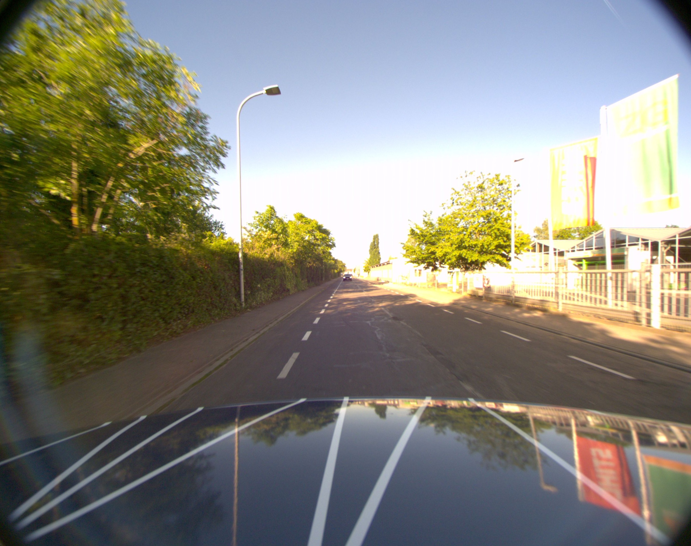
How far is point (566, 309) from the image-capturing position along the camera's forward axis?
10.1 m

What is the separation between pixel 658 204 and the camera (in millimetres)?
6828

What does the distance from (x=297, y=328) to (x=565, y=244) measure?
31582 mm

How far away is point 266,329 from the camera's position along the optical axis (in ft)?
24.6

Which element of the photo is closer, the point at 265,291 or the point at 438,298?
the point at 265,291

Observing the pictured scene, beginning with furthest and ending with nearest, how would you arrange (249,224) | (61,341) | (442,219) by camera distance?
(442,219), (249,224), (61,341)

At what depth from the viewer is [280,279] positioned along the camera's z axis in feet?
49.8

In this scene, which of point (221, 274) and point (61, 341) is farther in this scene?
point (221, 274)

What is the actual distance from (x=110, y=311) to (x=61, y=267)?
1.06m

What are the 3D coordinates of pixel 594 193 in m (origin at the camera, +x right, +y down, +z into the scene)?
(9.47, -3.16, 9.29)

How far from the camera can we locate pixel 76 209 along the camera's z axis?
453 centimetres

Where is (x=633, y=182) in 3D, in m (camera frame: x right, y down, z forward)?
(8.66, -2.80, 7.33)

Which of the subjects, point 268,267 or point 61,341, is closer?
point 61,341

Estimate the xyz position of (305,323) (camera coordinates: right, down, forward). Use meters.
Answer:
(-1.43, 1.63, 8.31)

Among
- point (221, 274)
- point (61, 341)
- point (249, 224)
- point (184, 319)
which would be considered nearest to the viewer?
point (61, 341)

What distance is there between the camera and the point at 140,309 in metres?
5.06

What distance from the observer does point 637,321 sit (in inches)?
301

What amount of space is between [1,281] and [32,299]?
1.94 feet

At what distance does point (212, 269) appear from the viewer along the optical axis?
807cm

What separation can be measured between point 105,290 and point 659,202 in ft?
44.3

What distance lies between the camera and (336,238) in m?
28.7

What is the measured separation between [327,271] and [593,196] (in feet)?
145

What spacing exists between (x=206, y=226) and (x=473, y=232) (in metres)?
46.9
